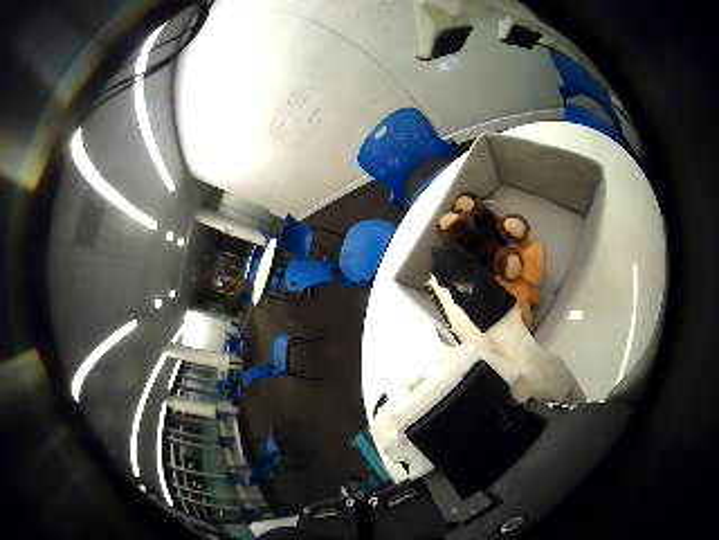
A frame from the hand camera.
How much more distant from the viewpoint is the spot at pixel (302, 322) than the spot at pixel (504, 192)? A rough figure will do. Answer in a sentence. That's about 2.2 metres.
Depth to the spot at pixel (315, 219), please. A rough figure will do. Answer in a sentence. I'd say 3.6 metres.
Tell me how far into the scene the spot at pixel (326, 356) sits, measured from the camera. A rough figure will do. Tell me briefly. Depth: 1.8 metres.
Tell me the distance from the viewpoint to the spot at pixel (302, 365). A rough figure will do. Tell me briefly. Maybe 2.1 metres.
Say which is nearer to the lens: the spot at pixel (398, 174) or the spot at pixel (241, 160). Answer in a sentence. It looks like the spot at pixel (398, 174) is nearer.
